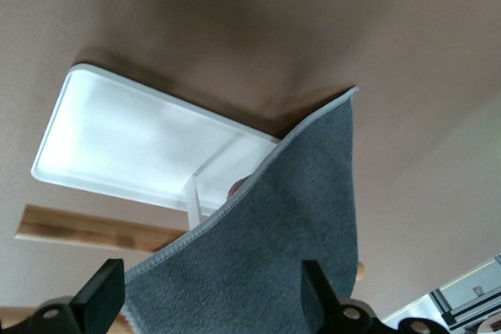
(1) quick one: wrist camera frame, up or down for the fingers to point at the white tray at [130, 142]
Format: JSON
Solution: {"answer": "up"}
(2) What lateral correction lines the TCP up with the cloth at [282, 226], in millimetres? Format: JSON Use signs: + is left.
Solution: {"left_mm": -42}
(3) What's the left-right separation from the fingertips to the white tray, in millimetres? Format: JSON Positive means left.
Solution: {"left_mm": 69}
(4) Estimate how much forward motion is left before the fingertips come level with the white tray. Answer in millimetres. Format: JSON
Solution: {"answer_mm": 88}
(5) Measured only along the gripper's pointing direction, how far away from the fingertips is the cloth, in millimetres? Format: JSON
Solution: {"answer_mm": 48}
